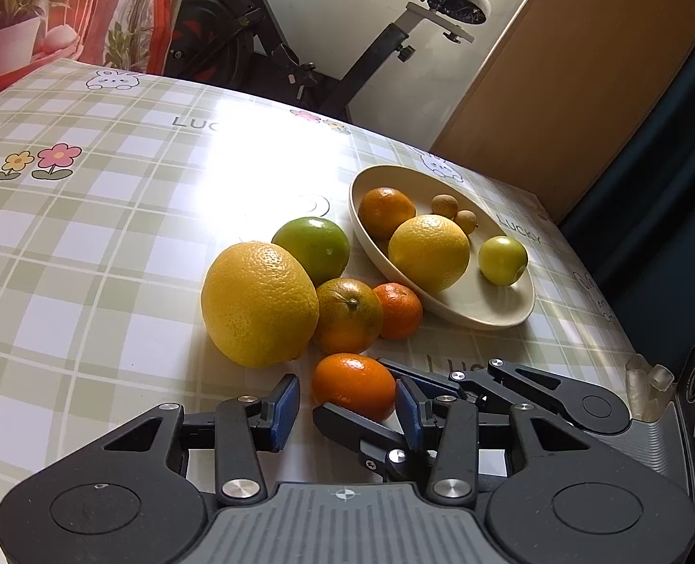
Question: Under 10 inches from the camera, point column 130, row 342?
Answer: Yep

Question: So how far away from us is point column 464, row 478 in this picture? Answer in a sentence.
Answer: The estimated depth of point column 464, row 478 from the camera is 2.4 inches.

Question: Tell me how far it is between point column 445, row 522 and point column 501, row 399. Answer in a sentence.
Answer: The 3D distance between point column 445, row 522 and point column 501, row 399 comes to 4.6 inches.

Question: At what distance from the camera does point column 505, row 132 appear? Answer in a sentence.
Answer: Looking through the camera, point column 505, row 132 is about 23.5 inches away.

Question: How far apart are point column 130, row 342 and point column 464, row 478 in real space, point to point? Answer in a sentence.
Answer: The vector from point column 130, row 342 to point column 464, row 478 has a length of 6.4 inches.

